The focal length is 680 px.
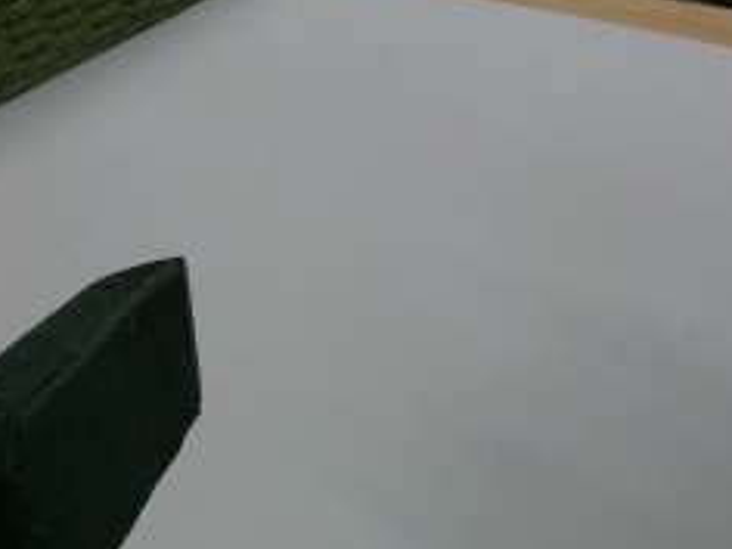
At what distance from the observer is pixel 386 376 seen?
0.242 metres

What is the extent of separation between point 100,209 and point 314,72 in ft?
0.489

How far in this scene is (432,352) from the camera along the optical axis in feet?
0.811

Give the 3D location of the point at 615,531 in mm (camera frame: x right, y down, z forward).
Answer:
(73, 75, 191)

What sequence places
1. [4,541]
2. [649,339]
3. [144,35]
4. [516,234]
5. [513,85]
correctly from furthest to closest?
[144,35] → [513,85] → [516,234] → [649,339] → [4,541]

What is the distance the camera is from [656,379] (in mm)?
223

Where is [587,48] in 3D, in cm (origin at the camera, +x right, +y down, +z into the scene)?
(13.2, -13.5, 38.4)

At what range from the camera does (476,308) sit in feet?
0.847

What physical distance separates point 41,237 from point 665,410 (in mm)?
280

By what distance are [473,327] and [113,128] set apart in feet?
0.817

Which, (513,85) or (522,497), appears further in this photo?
(513,85)

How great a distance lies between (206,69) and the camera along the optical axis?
426 millimetres

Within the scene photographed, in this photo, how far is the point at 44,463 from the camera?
0.069 m

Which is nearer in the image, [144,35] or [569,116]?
[569,116]

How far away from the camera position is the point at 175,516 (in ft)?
0.718

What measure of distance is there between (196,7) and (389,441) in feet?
1.289

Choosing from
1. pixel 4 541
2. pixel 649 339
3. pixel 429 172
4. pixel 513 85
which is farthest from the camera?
pixel 513 85

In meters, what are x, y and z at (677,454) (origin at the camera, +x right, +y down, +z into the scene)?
(0.098, 0.057, 0.204)

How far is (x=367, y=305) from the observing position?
26.8cm

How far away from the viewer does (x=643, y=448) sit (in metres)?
0.207

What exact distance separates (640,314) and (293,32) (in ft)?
1.019

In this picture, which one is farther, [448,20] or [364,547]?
[448,20]

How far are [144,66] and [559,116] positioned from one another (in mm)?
267
